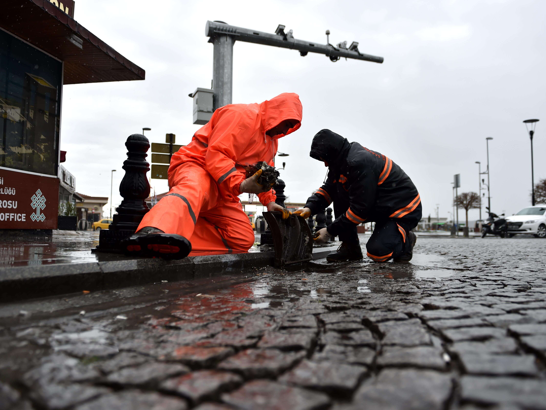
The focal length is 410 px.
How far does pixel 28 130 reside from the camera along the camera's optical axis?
7.52 metres

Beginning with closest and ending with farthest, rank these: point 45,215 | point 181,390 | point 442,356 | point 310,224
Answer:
1. point 181,390
2. point 442,356
3. point 45,215
4. point 310,224

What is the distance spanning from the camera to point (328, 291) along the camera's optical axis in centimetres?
293

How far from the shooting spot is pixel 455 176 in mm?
30198

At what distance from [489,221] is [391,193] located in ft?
63.5

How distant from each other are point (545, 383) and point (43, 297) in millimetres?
2448

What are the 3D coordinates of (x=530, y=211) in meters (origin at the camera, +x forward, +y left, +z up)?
(20.29, -12.83, -0.32)

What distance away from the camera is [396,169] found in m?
5.03

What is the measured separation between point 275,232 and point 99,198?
71.0 metres

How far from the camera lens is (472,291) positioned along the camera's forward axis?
282 centimetres

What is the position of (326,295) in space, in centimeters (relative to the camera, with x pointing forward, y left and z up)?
(273, -36, -60)

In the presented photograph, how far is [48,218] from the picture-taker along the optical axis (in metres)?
7.63

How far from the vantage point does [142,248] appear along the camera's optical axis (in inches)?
124

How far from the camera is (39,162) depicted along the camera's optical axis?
7.67 m

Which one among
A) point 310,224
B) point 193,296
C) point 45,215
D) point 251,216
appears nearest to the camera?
point 193,296

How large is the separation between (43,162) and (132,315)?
6825 millimetres

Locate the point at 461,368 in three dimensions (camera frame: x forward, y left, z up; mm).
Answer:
(1296, -601, -520)

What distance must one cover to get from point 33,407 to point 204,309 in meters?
1.21

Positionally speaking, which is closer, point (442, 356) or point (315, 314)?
point (442, 356)

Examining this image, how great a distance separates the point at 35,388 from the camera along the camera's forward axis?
119 cm

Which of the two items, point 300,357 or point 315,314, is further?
point 315,314

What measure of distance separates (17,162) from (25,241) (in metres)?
1.88
